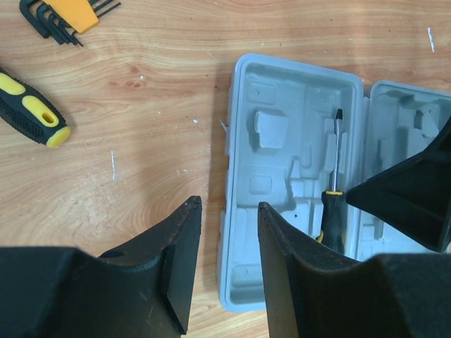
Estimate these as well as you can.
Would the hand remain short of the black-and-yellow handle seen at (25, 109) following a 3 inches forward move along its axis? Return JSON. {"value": false}
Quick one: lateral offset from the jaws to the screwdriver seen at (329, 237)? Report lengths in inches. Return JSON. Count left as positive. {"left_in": -3.4}
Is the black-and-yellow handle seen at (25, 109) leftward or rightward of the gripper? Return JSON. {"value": "left"}
